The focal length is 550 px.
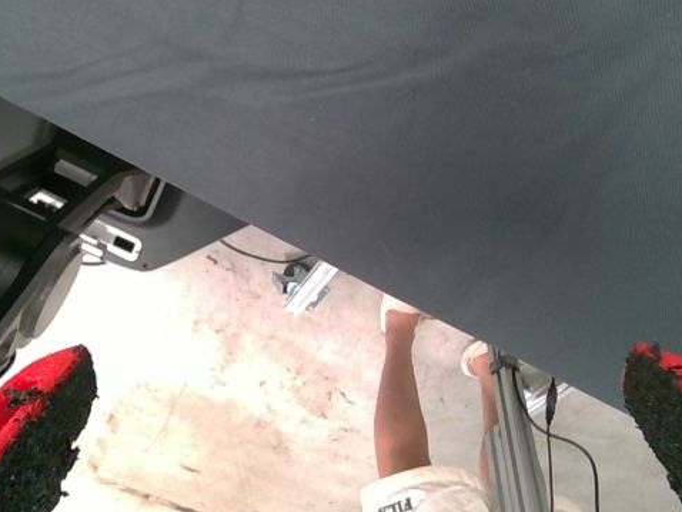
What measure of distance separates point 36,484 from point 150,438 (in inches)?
82.02

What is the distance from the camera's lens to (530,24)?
19.7cm

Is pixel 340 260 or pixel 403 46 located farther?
pixel 340 260

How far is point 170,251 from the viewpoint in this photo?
102.6cm

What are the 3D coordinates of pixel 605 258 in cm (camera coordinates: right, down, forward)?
(12.2, 0.1, 25.8)

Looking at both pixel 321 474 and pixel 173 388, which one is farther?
pixel 321 474

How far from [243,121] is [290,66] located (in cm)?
3.3

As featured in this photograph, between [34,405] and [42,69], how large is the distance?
193 mm

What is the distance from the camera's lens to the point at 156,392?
1813 mm

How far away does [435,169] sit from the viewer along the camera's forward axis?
9.33 inches

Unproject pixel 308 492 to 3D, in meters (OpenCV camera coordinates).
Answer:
(-0.124, 0.892, 2.125)

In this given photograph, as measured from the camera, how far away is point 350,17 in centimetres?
20.0

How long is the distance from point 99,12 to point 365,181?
130 millimetres

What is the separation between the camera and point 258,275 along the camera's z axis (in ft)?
4.918

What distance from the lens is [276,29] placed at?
0.205m

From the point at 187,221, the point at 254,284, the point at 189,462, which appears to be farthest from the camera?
the point at 189,462

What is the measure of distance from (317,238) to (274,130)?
6.0 centimetres

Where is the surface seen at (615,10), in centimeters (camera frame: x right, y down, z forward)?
(9.8, -8.7, 19.2)

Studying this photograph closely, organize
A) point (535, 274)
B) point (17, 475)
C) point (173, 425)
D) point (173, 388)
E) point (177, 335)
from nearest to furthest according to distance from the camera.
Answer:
1. point (17, 475)
2. point (535, 274)
3. point (177, 335)
4. point (173, 388)
5. point (173, 425)

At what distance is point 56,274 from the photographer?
515 mm

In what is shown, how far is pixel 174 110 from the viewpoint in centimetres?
22.8

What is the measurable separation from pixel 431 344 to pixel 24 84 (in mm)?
1454

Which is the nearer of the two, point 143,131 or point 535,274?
point 143,131
